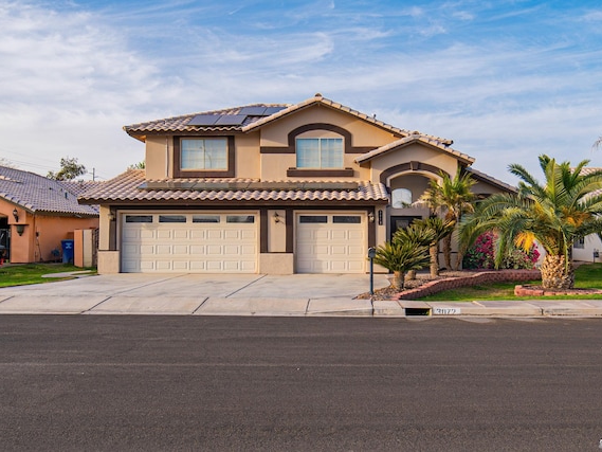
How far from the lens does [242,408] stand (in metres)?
5.91

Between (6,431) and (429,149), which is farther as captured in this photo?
(429,149)

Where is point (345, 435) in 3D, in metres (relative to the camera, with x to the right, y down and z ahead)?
(0.42, 1.96, 5.16)

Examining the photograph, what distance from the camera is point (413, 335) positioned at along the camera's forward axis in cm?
1014

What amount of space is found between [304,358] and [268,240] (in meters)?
13.4

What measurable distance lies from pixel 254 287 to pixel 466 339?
8563 mm

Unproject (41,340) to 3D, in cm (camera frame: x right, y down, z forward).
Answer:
(-450, 198, 957)

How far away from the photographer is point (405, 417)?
5.63 m

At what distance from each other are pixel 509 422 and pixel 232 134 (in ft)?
64.2

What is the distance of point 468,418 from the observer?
5.60 m

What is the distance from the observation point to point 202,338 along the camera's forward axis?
9.88m

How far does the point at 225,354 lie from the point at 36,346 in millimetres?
3214

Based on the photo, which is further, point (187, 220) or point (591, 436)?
point (187, 220)

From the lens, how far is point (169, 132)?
23385 mm

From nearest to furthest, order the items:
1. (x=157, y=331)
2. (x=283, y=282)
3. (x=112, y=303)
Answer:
(x=157, y=331)
(x=112, y=303)
(x=283, y=282)

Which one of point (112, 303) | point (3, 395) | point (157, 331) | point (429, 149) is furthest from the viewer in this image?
point (429, 149)

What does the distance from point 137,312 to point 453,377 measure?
8.27 m

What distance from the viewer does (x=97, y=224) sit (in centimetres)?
3449

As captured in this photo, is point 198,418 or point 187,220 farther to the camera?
point 187,220

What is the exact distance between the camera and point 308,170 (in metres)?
23.2

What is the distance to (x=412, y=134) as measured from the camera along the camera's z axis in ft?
73.9

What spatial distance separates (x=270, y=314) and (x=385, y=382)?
20.1ft

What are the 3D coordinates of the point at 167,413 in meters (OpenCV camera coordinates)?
(-1.38, 1.94, 5.73)
